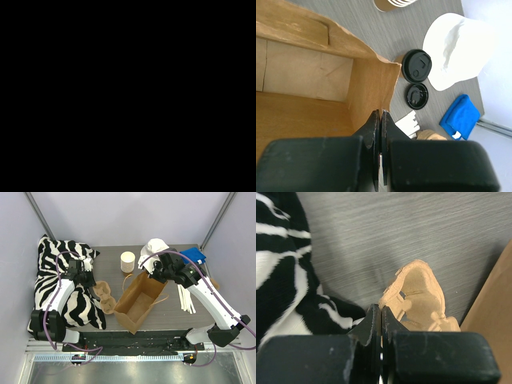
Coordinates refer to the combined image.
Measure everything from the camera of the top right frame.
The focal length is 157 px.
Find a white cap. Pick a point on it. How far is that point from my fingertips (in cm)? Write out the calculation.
Where the fingertips would meet: pixel (381, 114), depth: about 14.9 cm
White cap: pixel (458, 50), depth: about 44.0 cm
Forward = object depth - fingertip depth = 44.0 - 14.9 = 29.1 cm
Right of the fingertips: about 21.1 cm
Down from the fingertips: about -14.7 cm
Straight-line distance = sqrt(forward^2 + right^2 + down^2) = sqrt(29.1^2 + 21.1^2 + (-14.7)^2) = 38.8 cm
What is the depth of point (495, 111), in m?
0.661
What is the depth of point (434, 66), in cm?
51.5
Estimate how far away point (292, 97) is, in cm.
36.8
